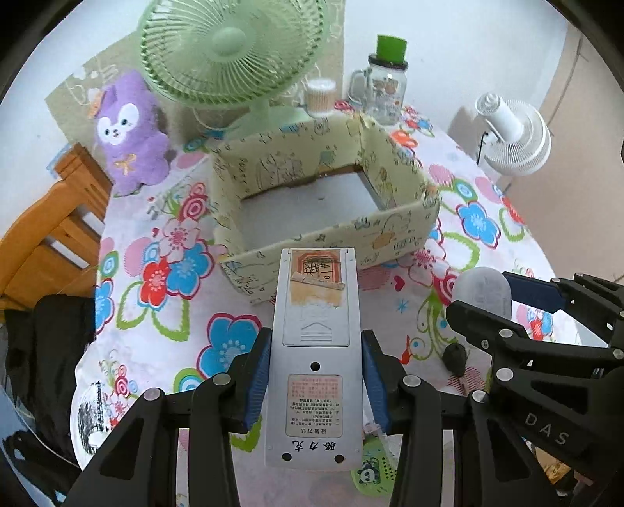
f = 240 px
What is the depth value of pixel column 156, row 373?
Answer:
Somewhere near 216 millimeters.
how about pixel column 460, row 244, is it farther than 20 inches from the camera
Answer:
no
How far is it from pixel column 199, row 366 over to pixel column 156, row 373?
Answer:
Roughly 62 millimeters.
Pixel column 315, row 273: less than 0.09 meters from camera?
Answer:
no
